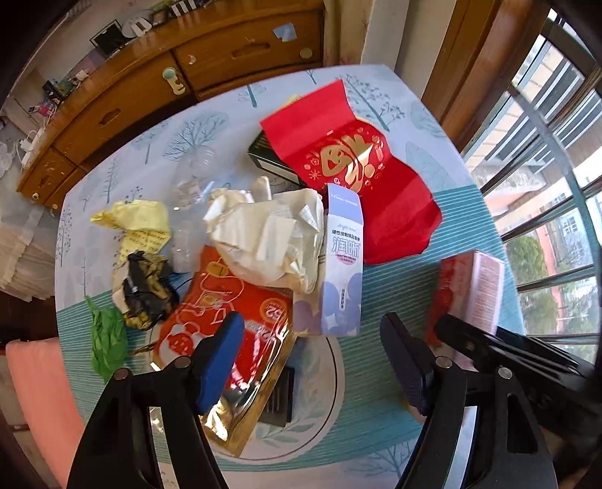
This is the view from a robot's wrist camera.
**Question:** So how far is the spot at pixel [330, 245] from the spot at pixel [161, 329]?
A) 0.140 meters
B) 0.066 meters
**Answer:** A) 0.140 meters

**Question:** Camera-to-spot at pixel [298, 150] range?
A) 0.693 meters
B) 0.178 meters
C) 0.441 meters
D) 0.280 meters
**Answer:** B) 0.178 meters

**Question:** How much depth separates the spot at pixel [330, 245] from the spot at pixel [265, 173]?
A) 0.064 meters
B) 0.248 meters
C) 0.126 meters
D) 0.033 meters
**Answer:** A) 0.064 meters

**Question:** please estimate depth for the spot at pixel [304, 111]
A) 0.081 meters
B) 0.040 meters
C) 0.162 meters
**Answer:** C) 0.162 meters

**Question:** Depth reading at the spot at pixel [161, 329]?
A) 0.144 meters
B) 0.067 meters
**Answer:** A) 0.144 meters

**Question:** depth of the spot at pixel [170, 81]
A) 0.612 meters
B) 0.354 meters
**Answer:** B) 0.354 meters

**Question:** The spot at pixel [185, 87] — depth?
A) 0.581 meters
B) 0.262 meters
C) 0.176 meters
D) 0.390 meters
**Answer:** D) 0.390 meters

